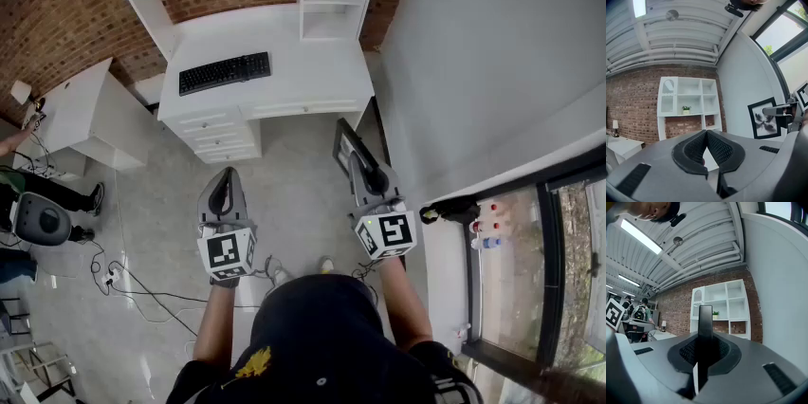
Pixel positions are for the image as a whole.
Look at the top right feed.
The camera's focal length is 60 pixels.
is the small plant at pixel (686,109) closer than 70 inches to the camera
Answer in JSON.
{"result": true}

Could you estimate how far the spot at pixel (695,55) is from the camera, in inches? Answer in JSON.
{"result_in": 46.3}

is the camera less than 59 inches away from the spot at pixel (673,128)
Answer in JSON.
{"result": true}

